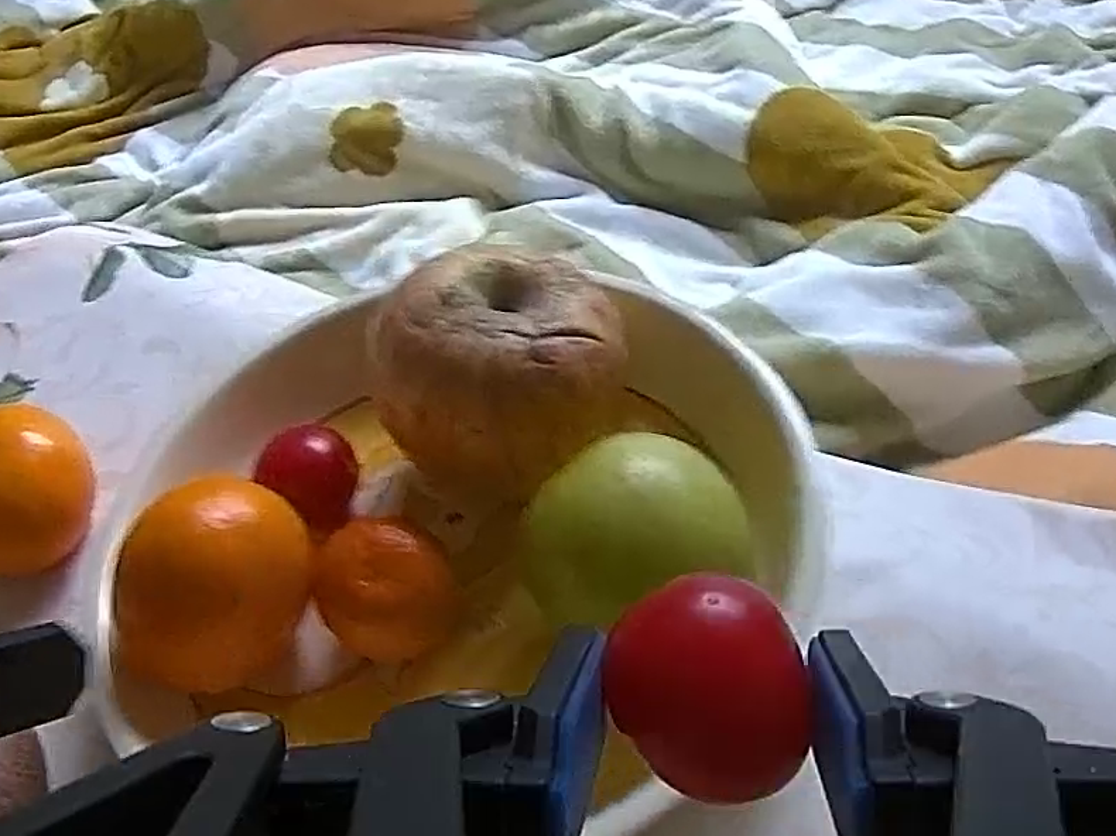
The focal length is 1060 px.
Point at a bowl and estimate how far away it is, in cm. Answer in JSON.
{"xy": [688, 367], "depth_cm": 30.3}
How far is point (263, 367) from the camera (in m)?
0.31
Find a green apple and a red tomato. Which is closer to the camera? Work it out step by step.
Green apple: at (633, 513), depth ≈ 23.4 cm
Red tomato: at (704, 679), depth ≈ 12.7 cm
Comparison: 12.7 < 23.4
Closer to the camera: red tomato
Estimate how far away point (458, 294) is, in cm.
27.0
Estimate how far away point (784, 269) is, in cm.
59.0
